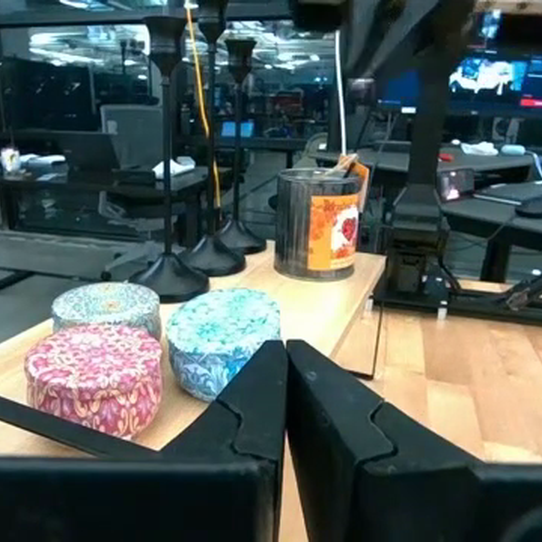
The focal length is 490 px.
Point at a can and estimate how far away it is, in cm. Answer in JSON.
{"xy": [316, 216], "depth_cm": 42.0}
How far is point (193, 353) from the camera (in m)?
0.24
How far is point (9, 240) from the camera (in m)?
3.83
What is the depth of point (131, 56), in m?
3.50
